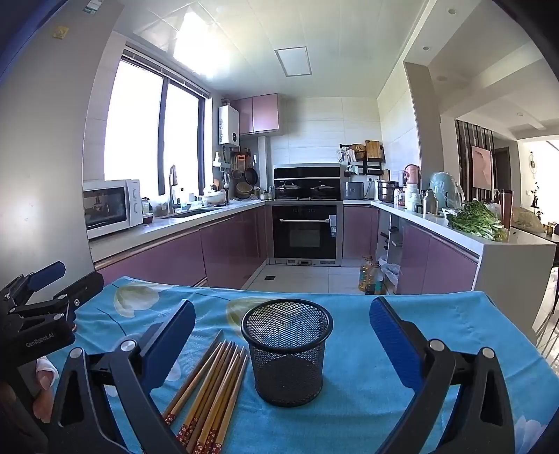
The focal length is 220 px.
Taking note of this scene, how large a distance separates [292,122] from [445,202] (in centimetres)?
224.2

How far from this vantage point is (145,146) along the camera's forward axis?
1403 mm

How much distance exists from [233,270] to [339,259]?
1306 mm

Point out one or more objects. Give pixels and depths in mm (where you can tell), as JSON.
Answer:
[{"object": "chopsticks", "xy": [210, 391], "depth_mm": 194}, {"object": "mesh cup", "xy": [287, 349]}]

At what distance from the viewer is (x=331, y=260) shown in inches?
97.07

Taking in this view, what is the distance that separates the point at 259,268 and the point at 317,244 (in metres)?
0.713

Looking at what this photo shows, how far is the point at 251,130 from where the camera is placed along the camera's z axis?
2530 millimetres

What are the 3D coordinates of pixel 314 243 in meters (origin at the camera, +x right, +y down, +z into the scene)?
(0.382, 0.016, 2.463)

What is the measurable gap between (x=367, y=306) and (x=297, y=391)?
224 millimetres

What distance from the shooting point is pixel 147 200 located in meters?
1.362

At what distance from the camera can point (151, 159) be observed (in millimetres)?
1491

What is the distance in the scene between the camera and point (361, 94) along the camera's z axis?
2.248m

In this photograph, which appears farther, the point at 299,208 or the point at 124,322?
the point at 299,208

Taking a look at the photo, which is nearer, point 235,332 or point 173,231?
point 235,332

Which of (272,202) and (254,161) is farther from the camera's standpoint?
(254,161)

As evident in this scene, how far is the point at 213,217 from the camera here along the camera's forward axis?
1.334 metres

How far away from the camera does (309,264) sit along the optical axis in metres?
2.534

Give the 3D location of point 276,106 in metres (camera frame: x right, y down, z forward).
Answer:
(-0.069, -1.760, 2.392)
